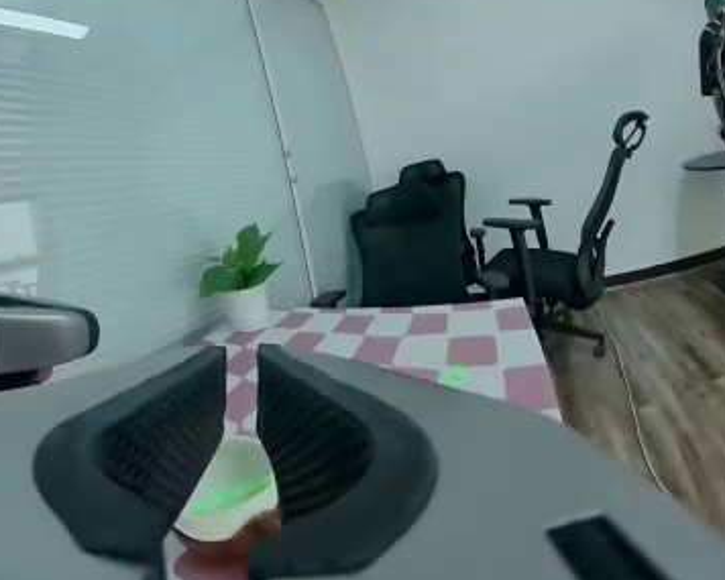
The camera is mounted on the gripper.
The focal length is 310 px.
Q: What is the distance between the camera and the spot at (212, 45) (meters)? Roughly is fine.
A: 0.64 meters
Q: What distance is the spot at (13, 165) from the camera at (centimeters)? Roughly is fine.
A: 24 centimeters
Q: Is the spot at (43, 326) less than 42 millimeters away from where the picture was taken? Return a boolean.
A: false
